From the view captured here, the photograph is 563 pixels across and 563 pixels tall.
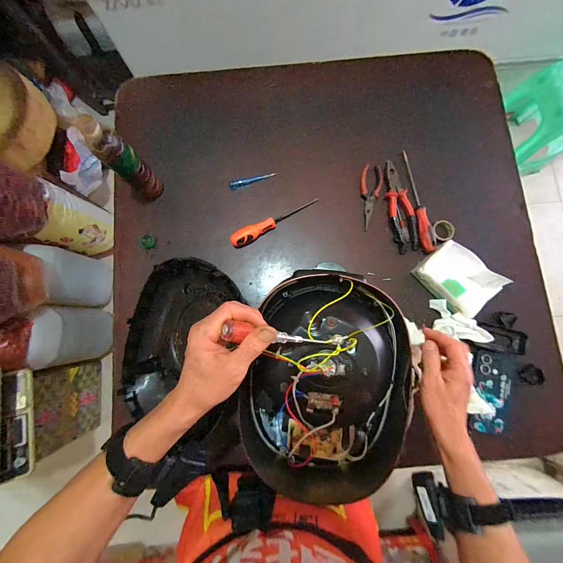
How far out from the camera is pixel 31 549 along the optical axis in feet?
0.757

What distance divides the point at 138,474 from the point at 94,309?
1212mm

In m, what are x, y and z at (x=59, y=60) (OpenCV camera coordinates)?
(-1.158, -1.153, 1.389)

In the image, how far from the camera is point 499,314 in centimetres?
56.3

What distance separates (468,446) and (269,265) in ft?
1.487

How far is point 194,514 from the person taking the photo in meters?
0.446

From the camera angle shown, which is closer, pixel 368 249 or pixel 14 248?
pixel 368 249

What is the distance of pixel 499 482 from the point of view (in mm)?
1070

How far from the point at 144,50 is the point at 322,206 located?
1.020 metres

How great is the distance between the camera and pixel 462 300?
1.761 ft

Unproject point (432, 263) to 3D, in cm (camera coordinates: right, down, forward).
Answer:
(31.1, -3.7, 54.7)

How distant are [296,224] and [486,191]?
0.482m

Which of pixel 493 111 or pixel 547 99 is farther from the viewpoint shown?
pixel 547 99

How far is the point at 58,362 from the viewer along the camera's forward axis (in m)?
1.014

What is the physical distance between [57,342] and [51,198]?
53.3 centimetres

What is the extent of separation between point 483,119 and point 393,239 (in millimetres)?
375

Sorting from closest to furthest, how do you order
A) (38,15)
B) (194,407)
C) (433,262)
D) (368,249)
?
(194,407) < (433,262) < (368,249) < (38,15)

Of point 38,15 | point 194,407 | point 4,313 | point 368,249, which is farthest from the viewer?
point 38,15

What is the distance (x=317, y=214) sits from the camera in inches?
24.73

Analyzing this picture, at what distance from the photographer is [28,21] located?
1.231 meters

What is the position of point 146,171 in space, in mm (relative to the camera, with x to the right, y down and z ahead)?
(-287, -236, 567)

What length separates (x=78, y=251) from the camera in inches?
45.83

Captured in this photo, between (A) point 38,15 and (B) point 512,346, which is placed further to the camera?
(A) point 38,15
